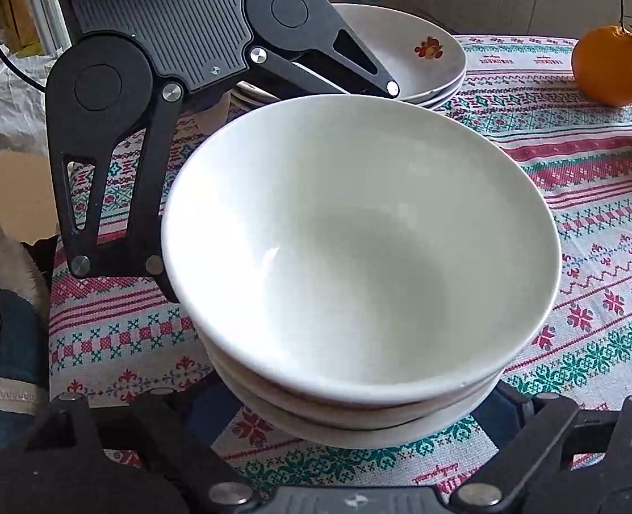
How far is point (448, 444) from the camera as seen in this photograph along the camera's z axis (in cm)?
15.8

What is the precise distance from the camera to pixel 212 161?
117 mm

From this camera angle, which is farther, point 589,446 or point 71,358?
point 71,358

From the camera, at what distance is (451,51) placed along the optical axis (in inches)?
11.18

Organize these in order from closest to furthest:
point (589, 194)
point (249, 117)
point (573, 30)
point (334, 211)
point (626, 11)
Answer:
point (249, 117)
point (334, 211)
point (589, 194)
point (626, 11)
point (573, 30)

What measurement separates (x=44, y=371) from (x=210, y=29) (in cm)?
19.3

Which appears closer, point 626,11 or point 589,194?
point 589,194

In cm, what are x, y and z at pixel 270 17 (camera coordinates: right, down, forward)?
(-2.1, -10.0, 15.7)

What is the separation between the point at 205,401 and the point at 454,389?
0.217 ft

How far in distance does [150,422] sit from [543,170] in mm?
278

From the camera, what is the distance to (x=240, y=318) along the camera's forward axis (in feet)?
0.402

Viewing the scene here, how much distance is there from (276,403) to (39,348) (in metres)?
0.188

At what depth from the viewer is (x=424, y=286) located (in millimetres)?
135

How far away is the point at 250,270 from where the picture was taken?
0.438 feet

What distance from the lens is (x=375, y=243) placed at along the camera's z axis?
0.145m

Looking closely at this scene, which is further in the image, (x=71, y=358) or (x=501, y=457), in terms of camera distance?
(x=71, y=358)

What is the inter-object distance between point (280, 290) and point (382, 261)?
3.6 centimetres

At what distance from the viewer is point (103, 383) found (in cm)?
17.8

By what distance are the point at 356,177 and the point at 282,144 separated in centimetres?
2.9

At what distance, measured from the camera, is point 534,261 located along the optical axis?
104 millimetres

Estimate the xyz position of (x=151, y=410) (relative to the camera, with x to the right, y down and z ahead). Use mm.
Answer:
(-38, 34, 87)

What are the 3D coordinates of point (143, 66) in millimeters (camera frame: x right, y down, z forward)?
(-64, -69, 134)

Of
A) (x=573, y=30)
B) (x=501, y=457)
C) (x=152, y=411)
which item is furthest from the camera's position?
(x=573, y=30)
